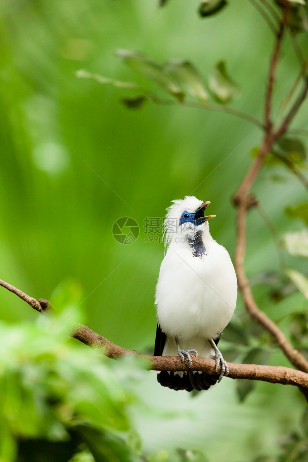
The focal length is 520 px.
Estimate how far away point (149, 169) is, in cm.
78.4
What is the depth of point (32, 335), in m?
0.328
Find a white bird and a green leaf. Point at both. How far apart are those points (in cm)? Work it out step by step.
White bird: pixel (193, 294), depth ≈ 50.4 cm
Green leaf: pixel (151, 71), depth ≈ 57.9 cm
Gap in the image plane ≈ 24.1 cm
Depth gap = 57.9 - 50.4 = 7.5 cm
Distance = √(gap in the image plane² + depth gap²) = √(24.1² + 7.5²) = 25.2 cm
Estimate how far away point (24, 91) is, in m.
0.780
